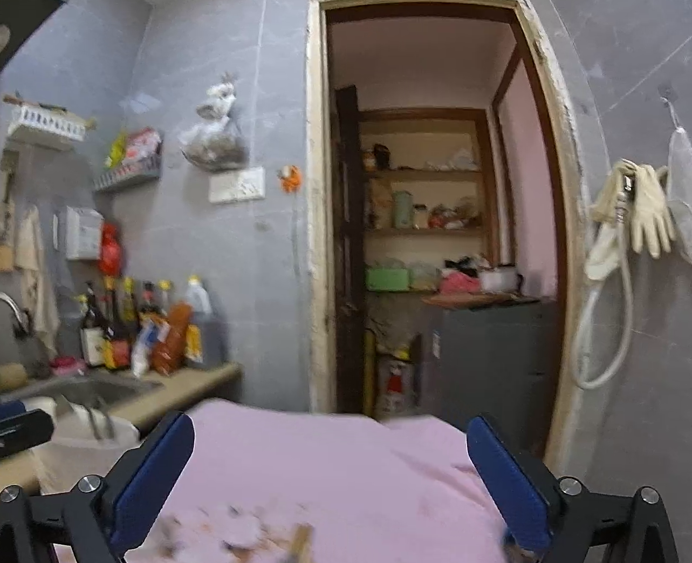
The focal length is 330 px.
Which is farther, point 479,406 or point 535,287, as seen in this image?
point 535,287

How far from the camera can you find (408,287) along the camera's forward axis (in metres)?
1.972

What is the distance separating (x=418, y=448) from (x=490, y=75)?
2.194m

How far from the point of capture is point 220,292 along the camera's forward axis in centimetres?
89.0

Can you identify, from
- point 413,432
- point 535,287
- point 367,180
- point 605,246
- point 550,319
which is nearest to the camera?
point 413,432

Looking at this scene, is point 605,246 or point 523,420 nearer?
point 605,246

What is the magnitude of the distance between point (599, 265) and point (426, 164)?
65.52 inches

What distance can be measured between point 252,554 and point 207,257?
81.3 centimetres

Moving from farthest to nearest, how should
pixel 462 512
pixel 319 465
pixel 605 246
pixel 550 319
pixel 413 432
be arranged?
pixel 550 319 > pixel 605 246 > pixel 413 432 > pixel 319 465 > pixel 462 512

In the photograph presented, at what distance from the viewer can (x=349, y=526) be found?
0.266 m

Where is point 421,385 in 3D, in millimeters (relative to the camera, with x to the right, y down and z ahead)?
(384, 511, 1576)

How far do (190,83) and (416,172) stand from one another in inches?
58.90

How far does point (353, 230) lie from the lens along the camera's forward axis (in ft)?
5.484

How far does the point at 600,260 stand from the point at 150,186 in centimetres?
130.1

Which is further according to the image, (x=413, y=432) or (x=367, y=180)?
(x=367, y=180)

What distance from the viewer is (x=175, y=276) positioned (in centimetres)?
91.8

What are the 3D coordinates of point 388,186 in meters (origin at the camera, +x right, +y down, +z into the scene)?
(0.279, -0.628, 2.118)

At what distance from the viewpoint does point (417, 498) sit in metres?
0.301

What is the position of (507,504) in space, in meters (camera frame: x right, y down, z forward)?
(0.046, 0.060, 0.068)

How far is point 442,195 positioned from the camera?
2088 mm

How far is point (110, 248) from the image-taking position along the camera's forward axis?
0.883m

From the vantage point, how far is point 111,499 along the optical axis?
0.165 feet

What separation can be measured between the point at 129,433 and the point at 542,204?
1.593 meters
